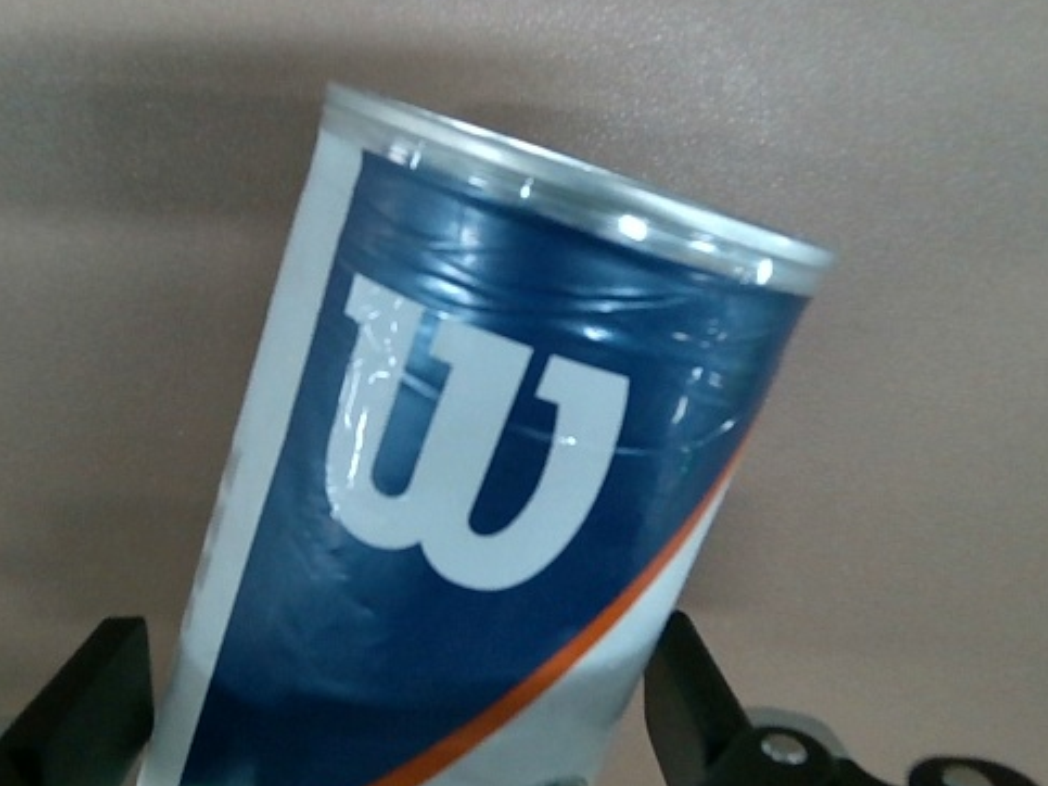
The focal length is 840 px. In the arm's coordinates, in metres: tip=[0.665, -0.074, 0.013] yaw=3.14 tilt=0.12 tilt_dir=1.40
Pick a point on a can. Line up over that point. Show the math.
Can: at (519, 352)
Where the gripper would land: (403, 589)
Offset right in the picture ≈ 0.020 m
Offset up in the picture ≈ 0.069 m
Picture right, in the arm's axes = (cos(yaw), sin(yaw)) = (cos(3.14), sin(3.14)) = (-1.000, 0.002)
Picture up, in the arm's axes = (-sin(yaw), cos(yaw)) = (-0.002, -1.000)
Move = offset right × picture right + offset up × picture up = 0.020 × (-1.000, 0.002) + 0.069 × (-0.002, -1.000) = (-0.020, -0.069) m
New position = tip + move = (0.665, -0.074) + (-0.020, -0.069) = (0.645, -0.143) m
Length of the move = √((-0.020)² + (-0.069)²) = 0.072 m
Lined up before the move (within 0.02 m)? 0.072 ≥ 0.02, so no
